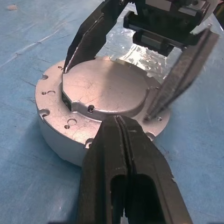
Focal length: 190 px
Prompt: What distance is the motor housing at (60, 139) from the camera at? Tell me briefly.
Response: About 3.9 inches.

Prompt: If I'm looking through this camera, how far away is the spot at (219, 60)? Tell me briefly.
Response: It's about 11.5 inches away.

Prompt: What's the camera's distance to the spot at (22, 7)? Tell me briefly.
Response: It's 11.3 inches away.

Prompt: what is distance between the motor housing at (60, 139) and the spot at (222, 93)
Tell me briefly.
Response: Around 8.2 inches, point to point.

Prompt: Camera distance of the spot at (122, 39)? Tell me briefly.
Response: About 10.9 inches.

